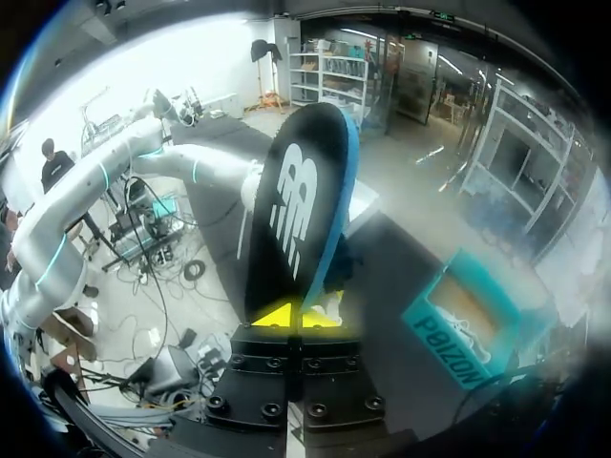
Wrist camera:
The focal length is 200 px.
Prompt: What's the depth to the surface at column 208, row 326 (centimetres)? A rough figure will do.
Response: The surface at column 208, row 326 sits about 121 cm away.

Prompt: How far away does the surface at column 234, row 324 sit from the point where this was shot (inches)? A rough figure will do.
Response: 48 in or so.

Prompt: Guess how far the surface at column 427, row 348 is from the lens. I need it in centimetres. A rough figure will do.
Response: The surface at column 427, row 348 sits about 45 cm away.

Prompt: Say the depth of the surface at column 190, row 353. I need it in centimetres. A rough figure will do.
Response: It's roughly 97 cm from the lens.

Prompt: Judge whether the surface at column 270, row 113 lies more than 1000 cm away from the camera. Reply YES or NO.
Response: NO

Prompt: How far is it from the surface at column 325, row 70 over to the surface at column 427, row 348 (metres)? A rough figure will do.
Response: Best guess: 4.36 m.

